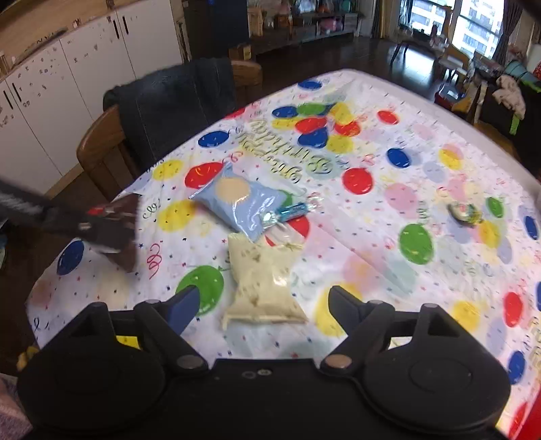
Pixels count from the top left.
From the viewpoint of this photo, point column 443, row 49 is 75.2 in away.
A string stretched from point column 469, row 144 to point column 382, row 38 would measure 175.5 in.
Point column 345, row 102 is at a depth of 14.9 in.
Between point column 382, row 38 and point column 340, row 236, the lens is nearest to point column 340, row 236.
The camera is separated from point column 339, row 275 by 8.9 in.
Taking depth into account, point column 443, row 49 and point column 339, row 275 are 139.7 in apart.
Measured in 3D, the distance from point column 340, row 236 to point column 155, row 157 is 16.1 in.
